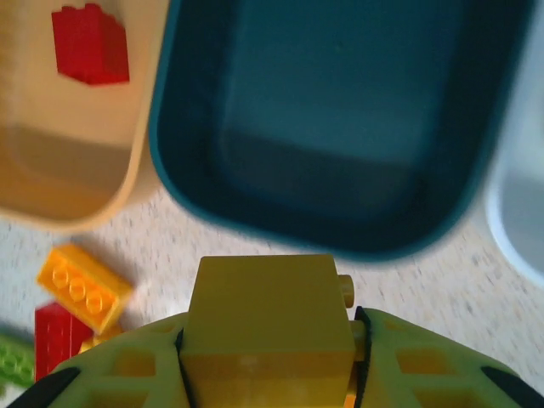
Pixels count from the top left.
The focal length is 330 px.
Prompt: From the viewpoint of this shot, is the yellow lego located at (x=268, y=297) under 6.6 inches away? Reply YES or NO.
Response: YES

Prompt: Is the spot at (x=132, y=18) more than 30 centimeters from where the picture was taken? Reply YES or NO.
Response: NO

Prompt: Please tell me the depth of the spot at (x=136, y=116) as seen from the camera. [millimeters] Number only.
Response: 238

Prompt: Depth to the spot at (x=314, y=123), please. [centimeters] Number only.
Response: 22.0

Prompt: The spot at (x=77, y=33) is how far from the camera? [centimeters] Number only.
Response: 20.6

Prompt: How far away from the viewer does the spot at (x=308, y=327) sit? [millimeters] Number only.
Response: 73

